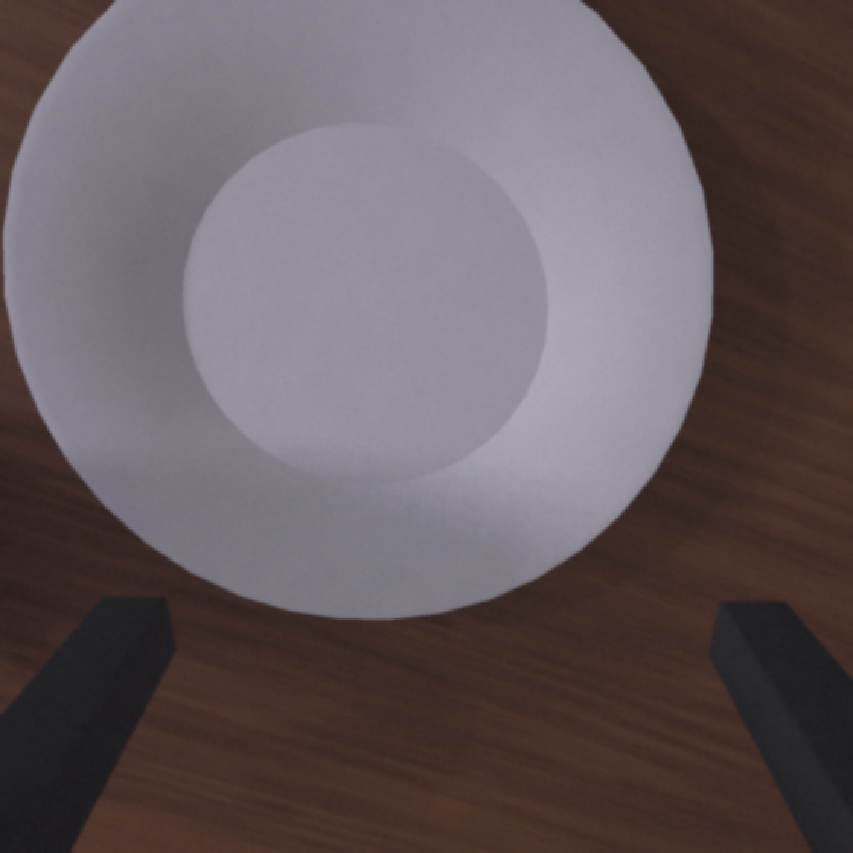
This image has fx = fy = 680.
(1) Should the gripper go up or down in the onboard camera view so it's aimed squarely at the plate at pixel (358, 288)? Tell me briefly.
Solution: Up from the camera's view.
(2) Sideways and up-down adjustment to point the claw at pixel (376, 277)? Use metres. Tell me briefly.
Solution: 0.016 m left and 0.030 m up.
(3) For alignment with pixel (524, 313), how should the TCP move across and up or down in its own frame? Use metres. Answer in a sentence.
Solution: 0.021 m right and 0.021 m up should do it.
